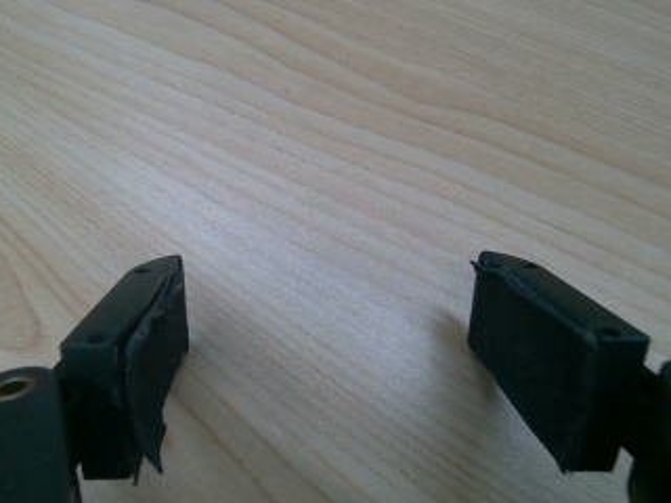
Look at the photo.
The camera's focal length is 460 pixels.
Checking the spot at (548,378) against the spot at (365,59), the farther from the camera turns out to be the spot at (365,59).
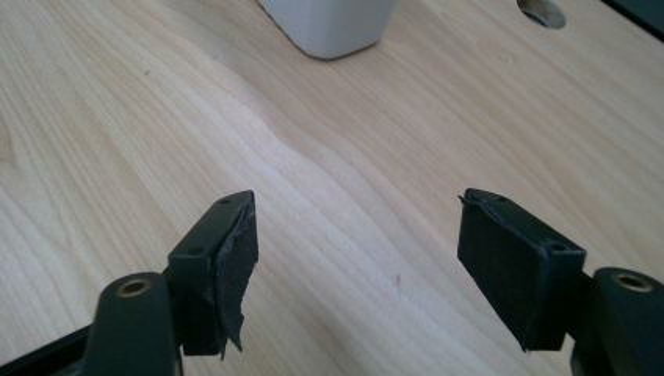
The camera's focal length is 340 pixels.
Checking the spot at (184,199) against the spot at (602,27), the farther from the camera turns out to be the spot at (602,27).
